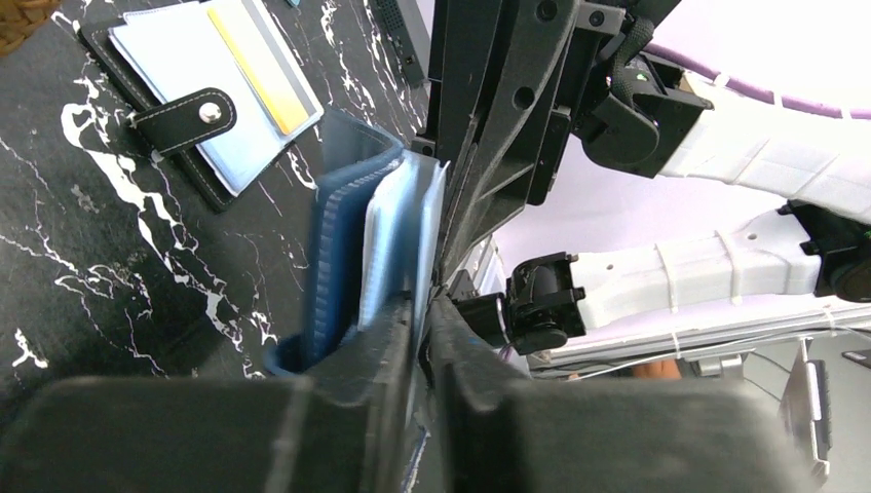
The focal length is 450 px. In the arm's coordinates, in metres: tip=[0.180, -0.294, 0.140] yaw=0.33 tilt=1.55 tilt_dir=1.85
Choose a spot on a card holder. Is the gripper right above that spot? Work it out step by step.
Card holder: at (177, 123)
Spot straight below the gripper: (159, 368)
Offset right in the picture: about -0.051 m (measured in the arm's xy plane; from this camera angle, the point appears right of the landing spot)
Offset up in the picture: about 0.098 m
Picture right, in the arm's axes = (cos(yaw), sin(yaw)) = (cos(0.33), sin(0.33)) = (0.946, 0.324)
Picture up, in the arm's axes = (-sin(yaw), cos(yaw)) = (-0.324, 0.946)
Move = offset right * picture right + offset up * picture up = -0.051 * (0.946, 0.324) + 0.098 * (-0.324, 0.946) = (-0.080, 0.076) m
Goal = tip + move = (0.180, -0.294) + (-0.080, 0.076) = (0.100, -0.218) m
Length of the move = sqrt((-0.080)^2 + 0.076^2) = 0.110 m
Lined up (within 0.02 m)? 0.110 >= 0.02, so no
